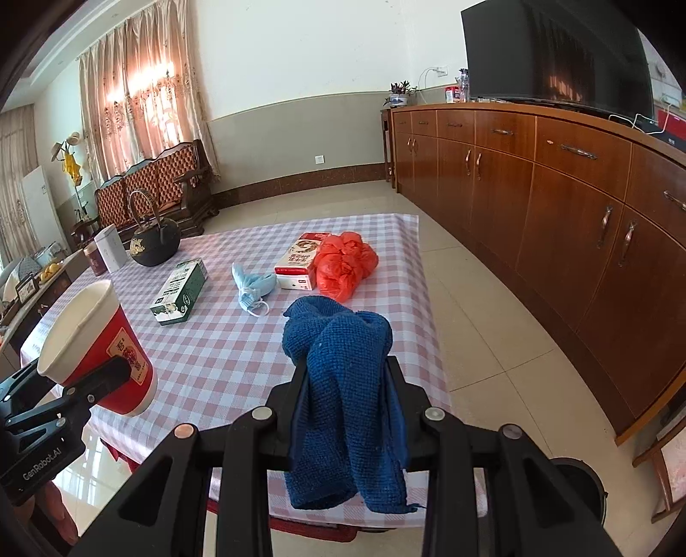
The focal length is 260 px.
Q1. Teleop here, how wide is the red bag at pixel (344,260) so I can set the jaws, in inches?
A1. 3.3

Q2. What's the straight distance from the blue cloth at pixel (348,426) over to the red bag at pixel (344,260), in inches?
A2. 9.7

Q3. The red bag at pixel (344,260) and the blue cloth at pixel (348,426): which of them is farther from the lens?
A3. red bag

